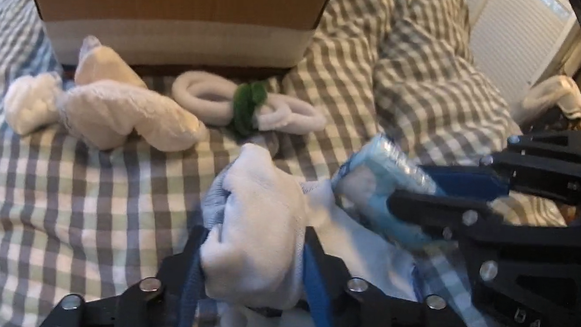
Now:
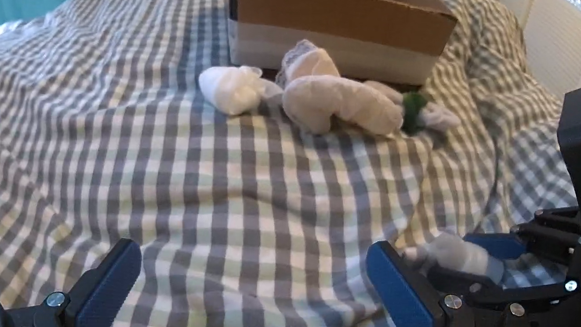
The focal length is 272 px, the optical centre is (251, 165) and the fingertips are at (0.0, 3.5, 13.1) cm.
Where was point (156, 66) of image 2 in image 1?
[2, 70]
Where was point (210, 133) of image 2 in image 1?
[7, 154]
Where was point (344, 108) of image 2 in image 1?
[115, 123]
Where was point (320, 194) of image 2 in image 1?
[88, 228]
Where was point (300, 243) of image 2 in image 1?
[65, 280]
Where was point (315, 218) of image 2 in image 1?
[84, 253]
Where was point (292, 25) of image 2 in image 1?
[111, 15]
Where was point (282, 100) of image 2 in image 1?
[63, 114]
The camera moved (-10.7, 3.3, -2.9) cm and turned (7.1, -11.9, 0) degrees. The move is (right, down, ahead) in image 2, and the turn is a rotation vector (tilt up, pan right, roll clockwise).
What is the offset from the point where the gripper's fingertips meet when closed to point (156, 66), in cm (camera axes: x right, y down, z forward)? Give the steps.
Match in image 1: (2, 70)
Lens distortion: too large to triangulate
Depth by eye ~ 25.7 cm
Right of the camera ~ -9.8 cm
Down from the camera ~ -10.4 cm
From the fingertips = (right, down, depth) - fingertips = (-9.8, -10.4, 25.7) - (0.0, 3.5, 13.1) = (-9.8, -13.9, 12.6) cm
Would closing now pinch that exact spot? no
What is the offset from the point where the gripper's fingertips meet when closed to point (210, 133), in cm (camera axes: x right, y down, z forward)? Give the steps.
Match in image 1: (7, 154)
Lens distortion: too large to triangulate
Depth by eye ~ 18.9 cm
Right of the camera = (x - centre x) * depth / focal length = (210 - 251) * 18.9 / 272 = -2.8 cm
Down from the camera = (y - centre y) * depth / focal length = (133 - 165) * 18.9 / 272 = -2.2 cm
From the fingertips = (right, down, depth) - fingertips = (-2.8, -2.2, 18.9) - (0.0, 3.5, 13.1) = (-2.8, -5.7, 5.8) cm
Would closing now pinch that exact spot? no
